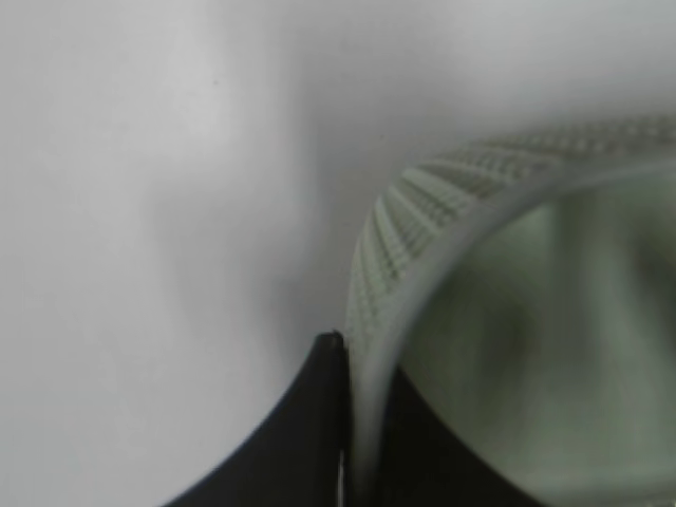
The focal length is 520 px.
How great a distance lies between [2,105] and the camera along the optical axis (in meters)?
0.174

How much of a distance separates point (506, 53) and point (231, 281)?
134 mm

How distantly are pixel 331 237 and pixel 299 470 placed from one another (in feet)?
0.459

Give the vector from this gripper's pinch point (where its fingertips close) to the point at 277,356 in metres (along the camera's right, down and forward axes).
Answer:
(-0.028, 0.020, 0.101)

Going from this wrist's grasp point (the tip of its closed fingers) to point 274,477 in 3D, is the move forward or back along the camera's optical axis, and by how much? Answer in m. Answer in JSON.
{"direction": "back", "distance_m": 0.053}

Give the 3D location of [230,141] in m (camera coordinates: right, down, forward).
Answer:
(-0.039, -0.034, 0.187)

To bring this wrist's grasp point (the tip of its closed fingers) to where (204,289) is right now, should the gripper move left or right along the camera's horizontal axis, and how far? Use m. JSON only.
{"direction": "left", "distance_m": 0.055}

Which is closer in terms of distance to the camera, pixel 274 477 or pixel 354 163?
pixel 274 477

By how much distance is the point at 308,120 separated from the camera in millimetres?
189

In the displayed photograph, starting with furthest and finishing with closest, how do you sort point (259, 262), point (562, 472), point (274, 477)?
point (259, 262), point (562, 472), point (274, 477)

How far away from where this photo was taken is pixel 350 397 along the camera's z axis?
0.109 metres

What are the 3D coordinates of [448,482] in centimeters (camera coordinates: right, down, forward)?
(1.4, 3.1, 6.6)

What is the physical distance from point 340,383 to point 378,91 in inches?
4.78

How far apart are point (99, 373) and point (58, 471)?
0.176 feet

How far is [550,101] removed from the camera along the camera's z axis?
0.647 ft

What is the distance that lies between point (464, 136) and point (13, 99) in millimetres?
157

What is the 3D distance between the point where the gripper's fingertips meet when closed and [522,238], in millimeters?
78

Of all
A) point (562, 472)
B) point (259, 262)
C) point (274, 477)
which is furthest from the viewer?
point (259, 262)

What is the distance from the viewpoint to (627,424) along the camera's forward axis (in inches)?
6.81

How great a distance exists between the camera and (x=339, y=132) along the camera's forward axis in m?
0.192

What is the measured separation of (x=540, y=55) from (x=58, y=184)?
17.8 cm

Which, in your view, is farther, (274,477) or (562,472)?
(562,472)

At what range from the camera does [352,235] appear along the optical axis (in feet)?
0.675

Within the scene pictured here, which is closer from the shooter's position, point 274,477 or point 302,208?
point 274,477

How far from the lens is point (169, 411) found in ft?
0.734

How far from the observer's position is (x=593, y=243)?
6.52 inches

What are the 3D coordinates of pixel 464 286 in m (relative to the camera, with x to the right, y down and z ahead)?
(0.040, 0.016, 0.166)
